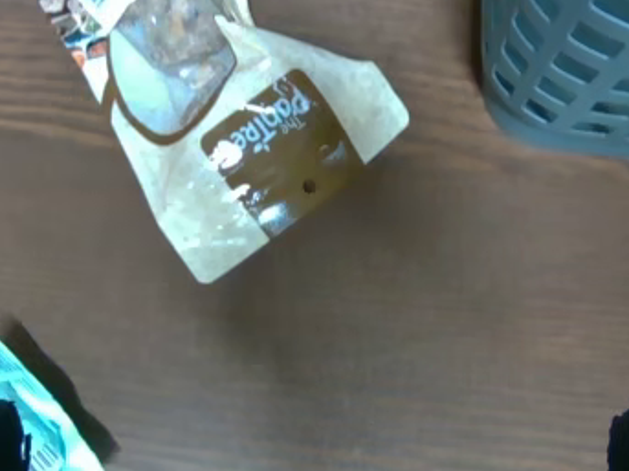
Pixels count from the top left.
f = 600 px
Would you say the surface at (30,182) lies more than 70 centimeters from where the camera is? no
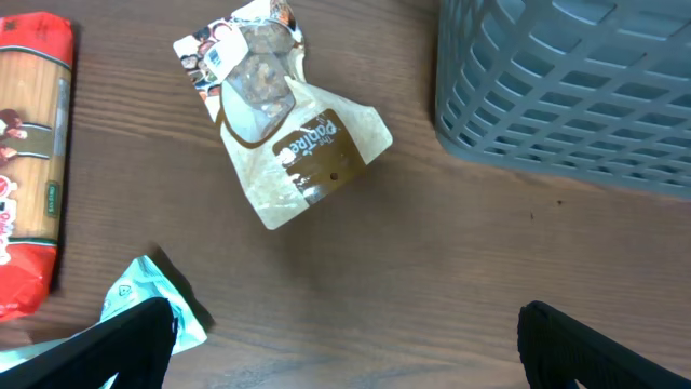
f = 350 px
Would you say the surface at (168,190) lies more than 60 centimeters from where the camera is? no
